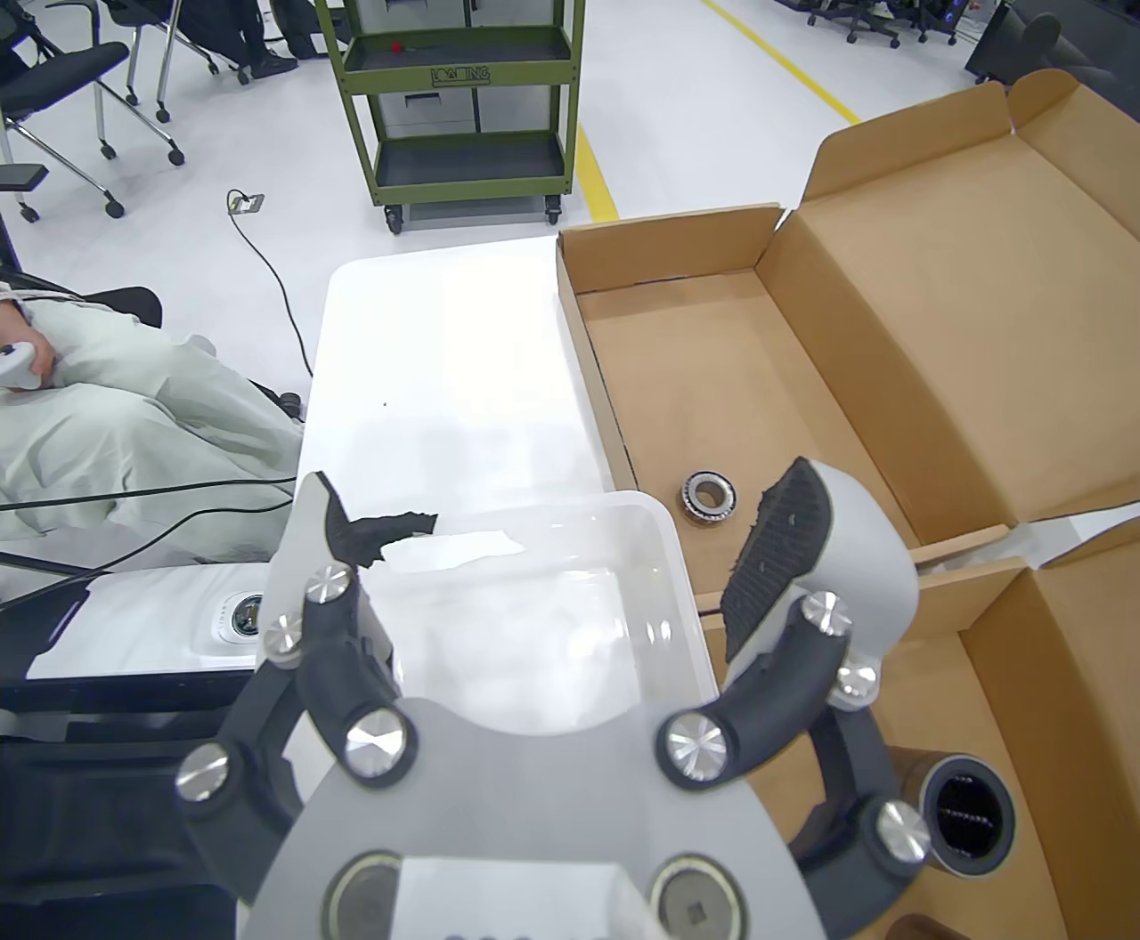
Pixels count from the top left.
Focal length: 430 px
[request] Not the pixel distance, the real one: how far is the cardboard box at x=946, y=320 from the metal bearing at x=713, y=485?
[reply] I get 20.6 cm.
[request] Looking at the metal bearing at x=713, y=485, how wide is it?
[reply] Something like 3.8 cm.
